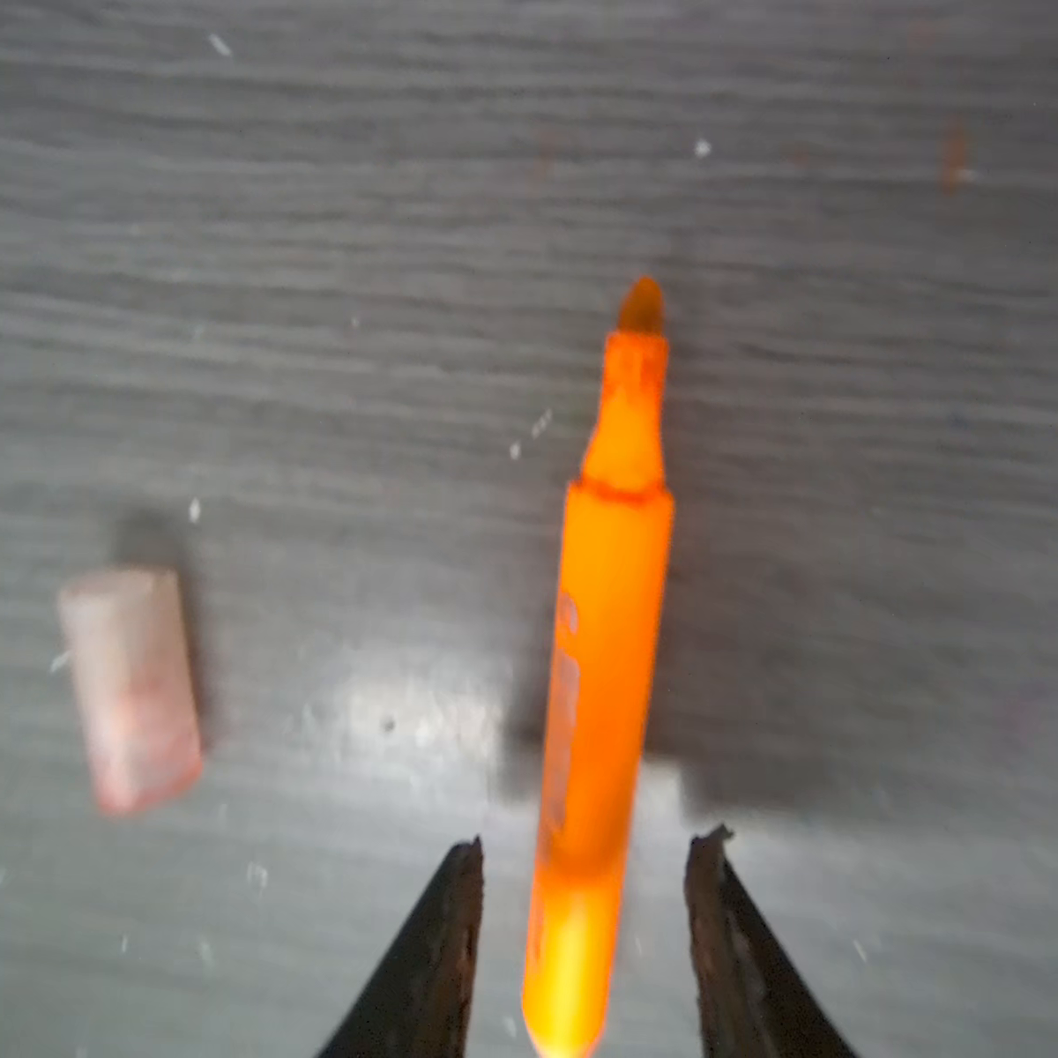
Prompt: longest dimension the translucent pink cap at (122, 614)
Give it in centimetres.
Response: It's about 3.8 cm long.

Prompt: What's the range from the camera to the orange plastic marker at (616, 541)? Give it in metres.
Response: The orange plastic marker at (616, 541) sits about 0.078 m away.

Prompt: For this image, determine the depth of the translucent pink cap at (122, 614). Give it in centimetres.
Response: 9.2 cm.

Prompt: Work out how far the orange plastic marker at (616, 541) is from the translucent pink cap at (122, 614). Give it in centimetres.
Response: My estimate is 7.8 cm.

